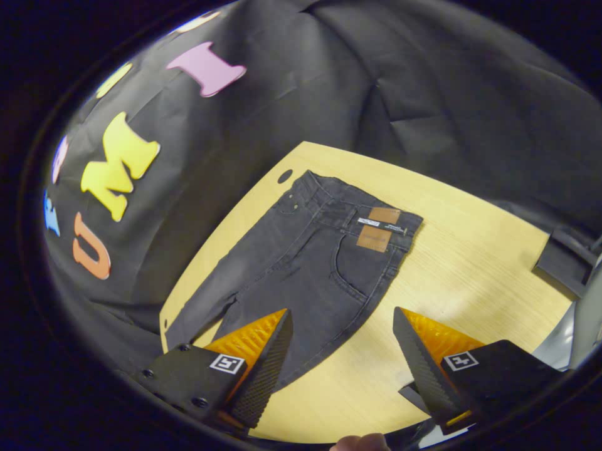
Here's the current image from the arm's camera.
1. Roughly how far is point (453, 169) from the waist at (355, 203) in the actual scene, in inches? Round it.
29 inches
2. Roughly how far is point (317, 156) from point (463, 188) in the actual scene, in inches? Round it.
29 inches
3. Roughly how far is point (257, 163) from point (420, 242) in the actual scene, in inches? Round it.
23 inches
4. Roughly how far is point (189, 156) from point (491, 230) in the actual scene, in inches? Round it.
29 inches
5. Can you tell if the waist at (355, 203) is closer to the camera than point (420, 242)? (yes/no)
no
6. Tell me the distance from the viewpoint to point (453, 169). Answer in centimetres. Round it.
67 centimetres
